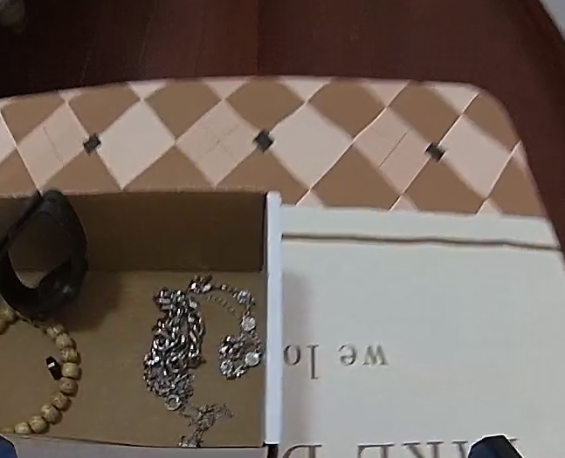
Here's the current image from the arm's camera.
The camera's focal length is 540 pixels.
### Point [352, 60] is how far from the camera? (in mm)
1139 mm

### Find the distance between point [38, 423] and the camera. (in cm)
24.7 cm

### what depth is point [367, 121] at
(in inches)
15.2 in

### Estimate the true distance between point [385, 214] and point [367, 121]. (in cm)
8.3 cm

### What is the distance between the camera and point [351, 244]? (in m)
0.325 m

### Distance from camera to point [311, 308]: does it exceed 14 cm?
Yes

